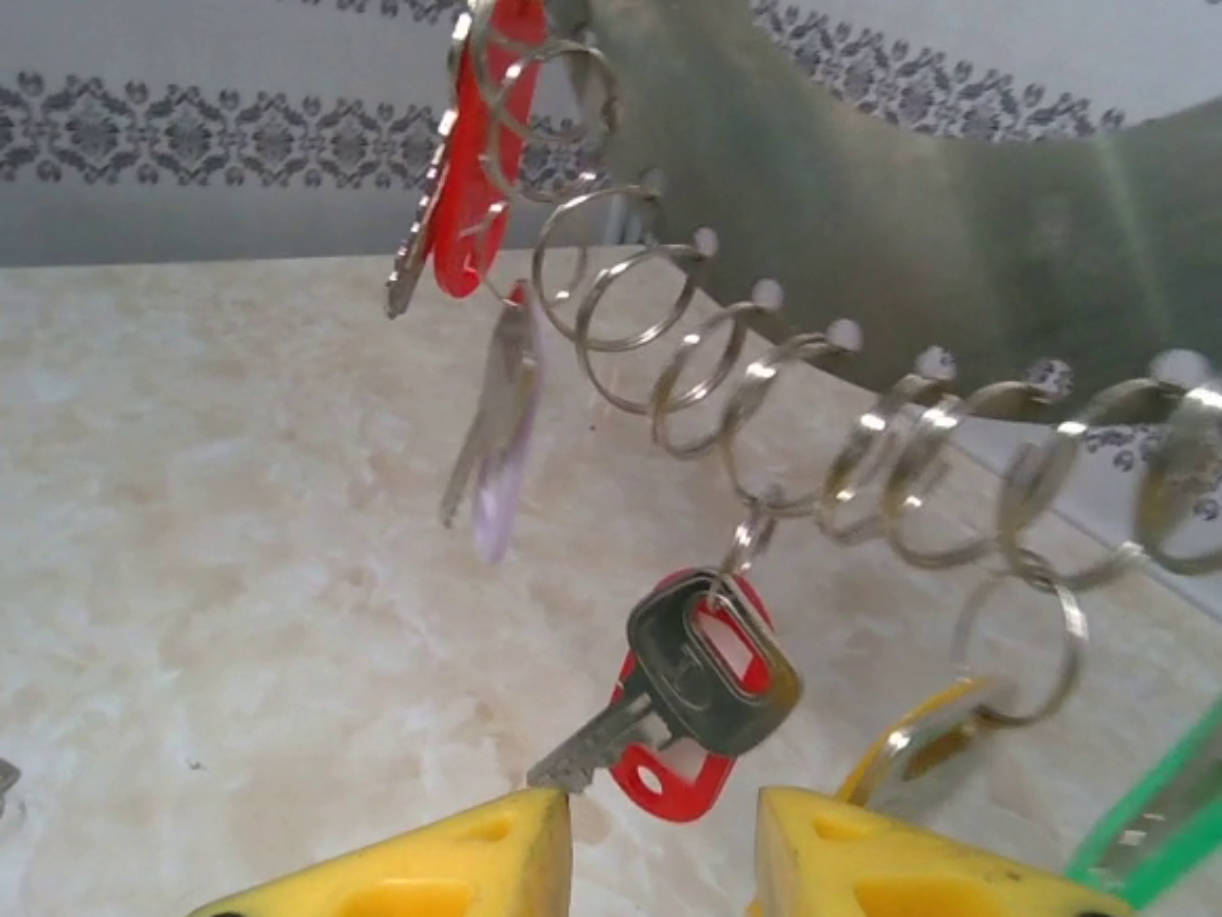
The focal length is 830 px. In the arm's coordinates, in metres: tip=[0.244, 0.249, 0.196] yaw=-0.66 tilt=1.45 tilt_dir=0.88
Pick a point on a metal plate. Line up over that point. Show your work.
Metal plate: at (1098, 254)
Where the gripper would land: below the picture
Error right in the picture ≈ 0.027 m
Error up in the picture ≈ 0.019 m
Picture right, in the arm's axes = (cos(yaw), sin(yaw)) = (cos(-0.66), sin(-0.66)) = (0.790, -0.613)
Picture up, in the arm's axes = (-sin(yaw), cos(yaw)) = (0.613, 0.790)
Move = error right * picture right + error up * picture up = 0.027 * (0.790, -0.613) + 0.019 * (0.613, 0.790) = (0.033, -0.002) m
Target = tip + move = (0.244, 0.249) + (0.033, -0.002) = (0.277, 0.247) m
Length of the move = sqrt(0.033^2 + (-0.002)^2) = 0.033 m
Lined up before moving (within 0.02 m)? 0.033 >= 0.02, so no
